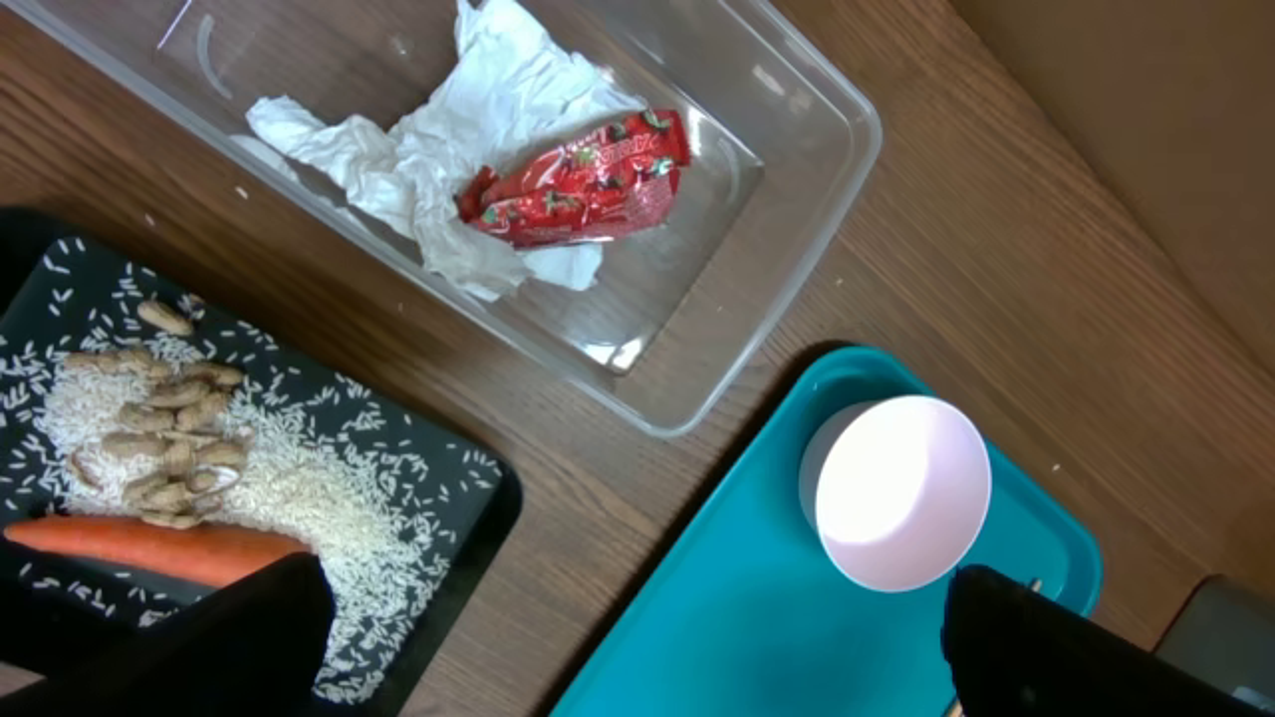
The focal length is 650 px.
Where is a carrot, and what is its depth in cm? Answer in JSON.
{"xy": [138, 542], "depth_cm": 31.5}
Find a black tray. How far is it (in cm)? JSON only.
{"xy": [489, 506], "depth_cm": 37.1}
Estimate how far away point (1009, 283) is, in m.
0.445
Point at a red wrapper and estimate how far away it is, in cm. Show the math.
Pixel: (578, 180)
Edges: (478, 230), (690, 153)
Apparent size = sqrt((690 - 478)^2 + (230 - 153)^2) = 226 px
Actual size ≈ 11.3 cm
Depth = focal length * actual size / apparent size = 650 * 11.3 / 226 = 32.5 cm
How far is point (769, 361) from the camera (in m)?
0.408
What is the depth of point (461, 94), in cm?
31.9
